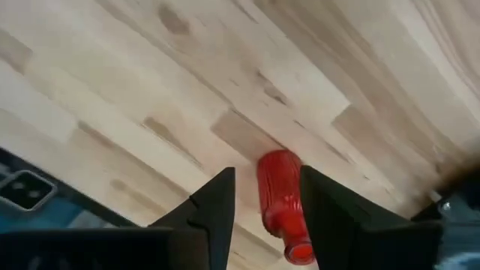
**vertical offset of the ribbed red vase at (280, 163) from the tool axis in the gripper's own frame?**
7.1 cm down

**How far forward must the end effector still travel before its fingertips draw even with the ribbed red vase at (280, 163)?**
14.9 cm

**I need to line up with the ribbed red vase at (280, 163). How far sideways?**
2.9 cm to the right

